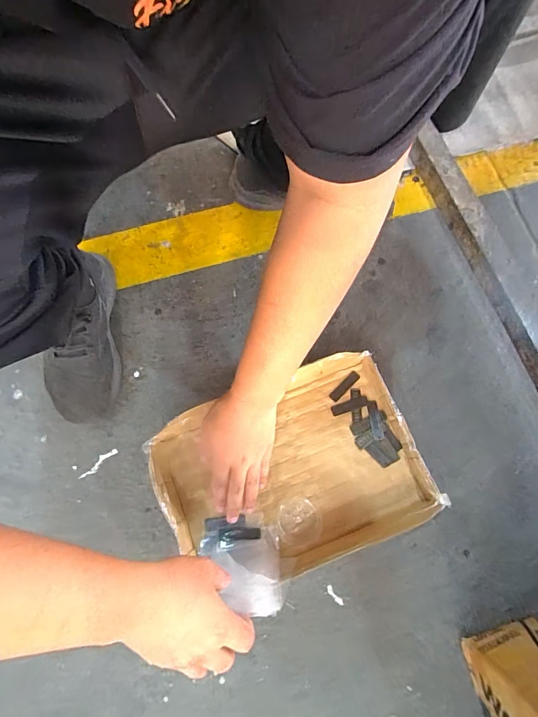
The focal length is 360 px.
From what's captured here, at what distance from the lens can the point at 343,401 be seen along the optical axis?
566 mm

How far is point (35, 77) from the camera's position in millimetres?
245

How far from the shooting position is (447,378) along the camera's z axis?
1.916 feet

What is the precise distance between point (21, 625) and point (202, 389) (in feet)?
1.228

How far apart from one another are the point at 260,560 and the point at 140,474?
22.0 centimetres

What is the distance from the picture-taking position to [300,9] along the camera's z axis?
189 millimetres

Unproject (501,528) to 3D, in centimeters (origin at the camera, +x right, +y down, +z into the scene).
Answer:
(33.0, 24.2, 50.6)

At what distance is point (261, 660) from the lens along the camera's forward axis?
1.564 ft

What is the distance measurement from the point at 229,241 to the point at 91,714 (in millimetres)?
726

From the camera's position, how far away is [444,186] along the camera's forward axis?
2.066 feet

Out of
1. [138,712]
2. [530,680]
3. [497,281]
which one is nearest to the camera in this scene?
[530,680]

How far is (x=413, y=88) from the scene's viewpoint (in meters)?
0.217

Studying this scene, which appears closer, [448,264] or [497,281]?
[497,281]

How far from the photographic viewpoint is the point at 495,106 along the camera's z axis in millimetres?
754

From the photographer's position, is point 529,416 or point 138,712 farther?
point 529,416

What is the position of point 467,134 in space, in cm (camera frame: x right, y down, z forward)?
(41.2, -46.5, 73.9)

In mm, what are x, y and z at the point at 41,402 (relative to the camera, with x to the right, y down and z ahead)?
(-366, 70, 572)

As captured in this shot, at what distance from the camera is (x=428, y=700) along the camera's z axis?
18.09 inches

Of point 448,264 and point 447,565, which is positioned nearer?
point 447,565

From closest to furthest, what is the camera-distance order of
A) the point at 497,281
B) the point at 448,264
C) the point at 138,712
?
the point at 138,712 → the point at 497,281 → the point at 448,264

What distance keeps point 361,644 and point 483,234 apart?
64.3 centimetres

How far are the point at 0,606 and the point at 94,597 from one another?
0.213 feet

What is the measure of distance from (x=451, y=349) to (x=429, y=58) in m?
0.475
